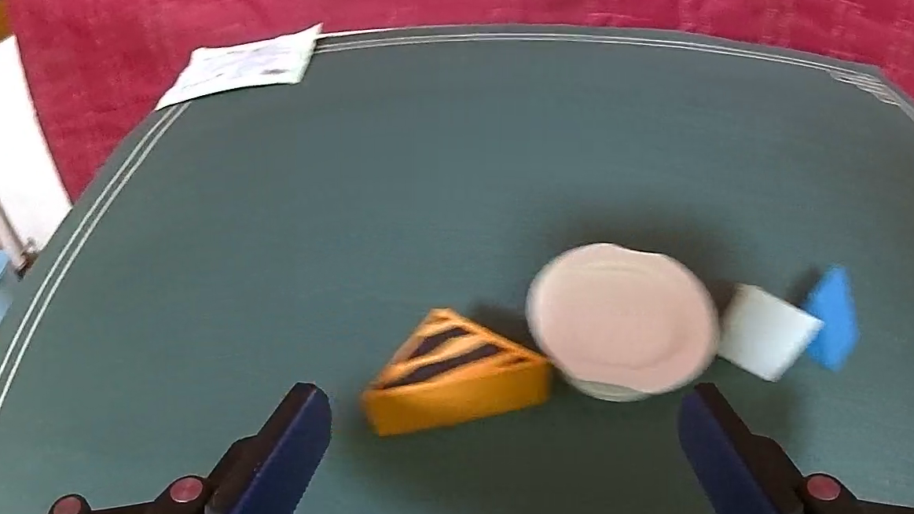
Set the gripper width for the orange triangular block: how wide is it? (Unit: centimetres) Roughly is fine.
Something like 5 cm.

How far back from the lens is the orange triangular block? (Unit: centimetres) Roughly is fine.
Roughly 14 cm.

